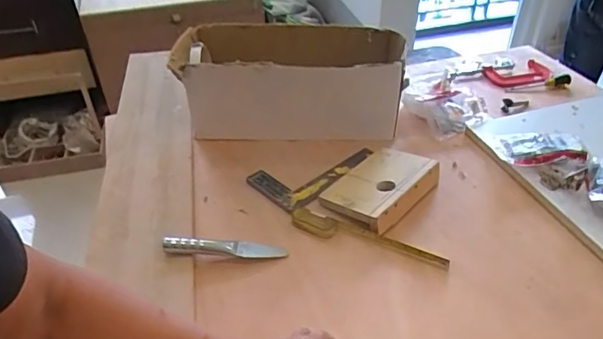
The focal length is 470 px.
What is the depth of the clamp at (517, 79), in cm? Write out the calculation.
Opposite edges: (487, 79), (549, 69)
Real size ~ 16.6 cm
Apparent size = sqrt((549 - 487)**2 + (79 - 69)**2) = 63 px
Depth = focal length * real size / apparent size = 470 * 16.6 / 63 = 123.8 cm
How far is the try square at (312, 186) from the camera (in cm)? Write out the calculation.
Opposite edges: (245, 179), (373, 153)
Real size ~ 26.2 cm
Apparent size = sqrt((373 - 245)**2 + (179 - 153)**2) = 131 px
Depth = focal length * real size / apparent size = 470 * 26.2 / 131 = 94.0 cm
